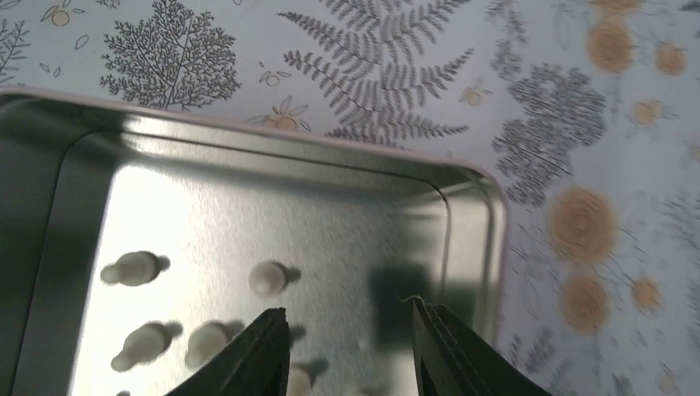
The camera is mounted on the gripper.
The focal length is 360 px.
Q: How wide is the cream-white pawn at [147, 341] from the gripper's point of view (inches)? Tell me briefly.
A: Close to 0.5 inches.
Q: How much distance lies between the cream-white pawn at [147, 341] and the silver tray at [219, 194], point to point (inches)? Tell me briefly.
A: Close to 2.7 inches.
